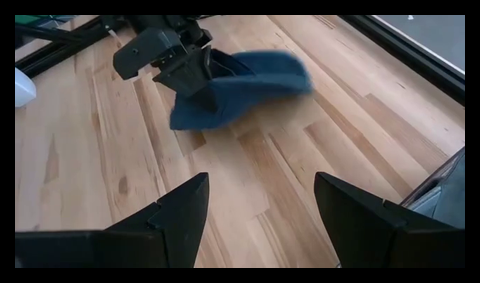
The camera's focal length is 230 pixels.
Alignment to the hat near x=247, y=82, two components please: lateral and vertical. 8 millimetres left / 27 millimetres up
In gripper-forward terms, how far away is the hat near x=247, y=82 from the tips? 197 millimetres
